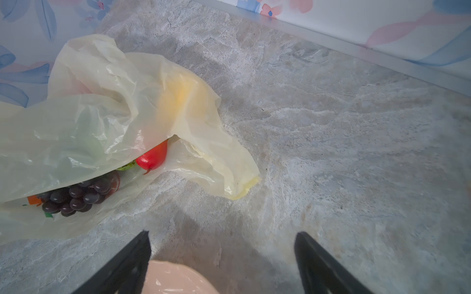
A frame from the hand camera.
tool tip to the red fruit along axis:
13.7 cm.
end effector lateral offset to the red fruit:
Left by 10.6 cm.
